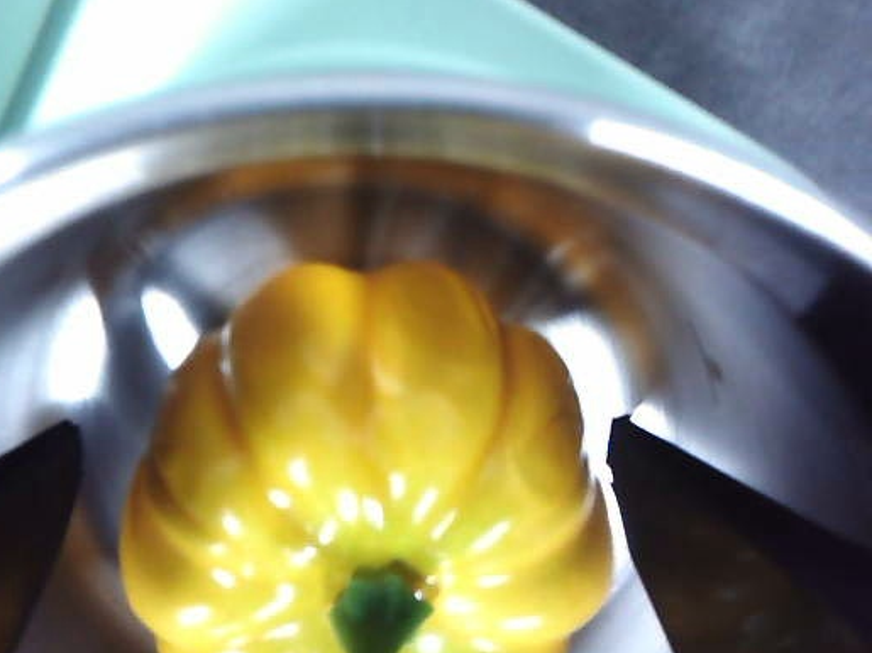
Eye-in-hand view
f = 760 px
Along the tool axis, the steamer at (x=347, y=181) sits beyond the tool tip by 55 mm.
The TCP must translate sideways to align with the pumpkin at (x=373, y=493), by 3 mm right.
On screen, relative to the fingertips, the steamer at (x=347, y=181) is higher.
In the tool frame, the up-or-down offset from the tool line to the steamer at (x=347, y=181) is 29 mm up.
